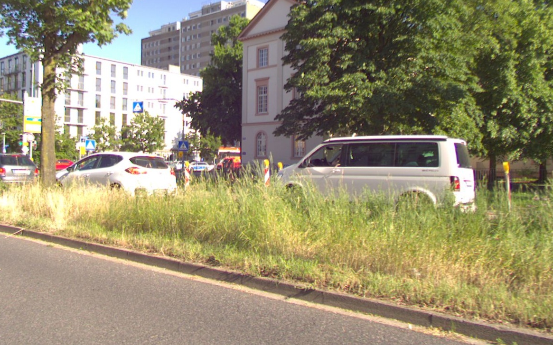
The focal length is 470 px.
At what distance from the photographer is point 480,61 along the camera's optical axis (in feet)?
124

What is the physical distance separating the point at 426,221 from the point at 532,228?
3.53 feet

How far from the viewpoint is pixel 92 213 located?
26.2ft

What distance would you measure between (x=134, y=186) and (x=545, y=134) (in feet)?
116

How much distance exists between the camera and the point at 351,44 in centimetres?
2446

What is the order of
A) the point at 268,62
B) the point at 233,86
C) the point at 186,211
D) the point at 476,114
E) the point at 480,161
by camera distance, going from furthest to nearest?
1. the point at 233,86
2. the point at 268,62
3. the point at 476,114
4. the point at 480,161
5. the point at 186,211

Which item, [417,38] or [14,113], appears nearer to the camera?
[417,38]

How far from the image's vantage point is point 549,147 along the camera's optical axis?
3725cm

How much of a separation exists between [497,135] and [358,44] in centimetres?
1721

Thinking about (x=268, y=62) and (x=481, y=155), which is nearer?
(x=481, y=155)

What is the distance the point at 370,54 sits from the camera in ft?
85.8

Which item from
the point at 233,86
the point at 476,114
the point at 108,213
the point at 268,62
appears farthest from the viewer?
the point at 233,86

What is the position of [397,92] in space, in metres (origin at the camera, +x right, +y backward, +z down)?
(5.57, -23.33, -3.68)

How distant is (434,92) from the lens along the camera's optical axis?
23921 millimetres

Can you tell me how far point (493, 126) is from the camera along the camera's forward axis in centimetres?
3699

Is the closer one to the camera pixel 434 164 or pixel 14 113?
pixel 434 164

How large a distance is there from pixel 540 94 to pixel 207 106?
89.1ft

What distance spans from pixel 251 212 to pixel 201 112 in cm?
4168

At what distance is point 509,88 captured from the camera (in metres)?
36.5

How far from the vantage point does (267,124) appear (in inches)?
1644

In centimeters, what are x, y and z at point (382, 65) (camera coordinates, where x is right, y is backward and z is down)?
(525, -2481, -527)

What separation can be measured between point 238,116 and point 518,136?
2201 centimetres

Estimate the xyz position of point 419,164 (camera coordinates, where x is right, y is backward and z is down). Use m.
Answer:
(3.07, -11.00, -0.19)
